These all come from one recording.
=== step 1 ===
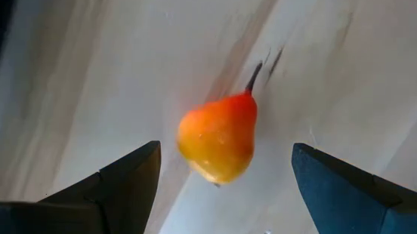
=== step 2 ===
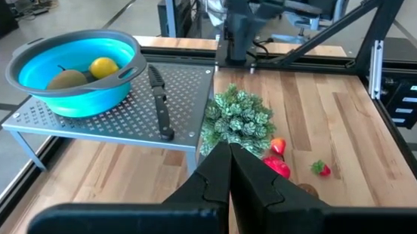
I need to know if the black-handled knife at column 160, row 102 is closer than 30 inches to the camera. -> Yes
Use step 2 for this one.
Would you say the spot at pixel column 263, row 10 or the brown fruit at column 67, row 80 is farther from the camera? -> The brown fruit at column 67, row 80
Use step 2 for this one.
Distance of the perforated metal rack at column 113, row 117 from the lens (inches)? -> Approx. 15.7 inches
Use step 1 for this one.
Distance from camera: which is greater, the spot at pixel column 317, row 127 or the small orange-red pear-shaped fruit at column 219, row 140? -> The spot at pixel column 317, row 127
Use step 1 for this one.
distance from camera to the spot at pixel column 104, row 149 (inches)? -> Approx. 4.5 inches
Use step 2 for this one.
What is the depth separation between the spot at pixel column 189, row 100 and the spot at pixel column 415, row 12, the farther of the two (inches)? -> Approx. 108.4 inches
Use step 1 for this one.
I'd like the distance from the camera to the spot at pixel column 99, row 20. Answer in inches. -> Approx. 3.9 inches
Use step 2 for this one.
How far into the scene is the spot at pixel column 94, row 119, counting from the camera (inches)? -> Approx. 15.5 inches
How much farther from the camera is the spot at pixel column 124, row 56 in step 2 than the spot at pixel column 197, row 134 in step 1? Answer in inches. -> 14.0 inches
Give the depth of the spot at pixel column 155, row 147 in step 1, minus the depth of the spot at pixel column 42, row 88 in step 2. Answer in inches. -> -12.1 inches
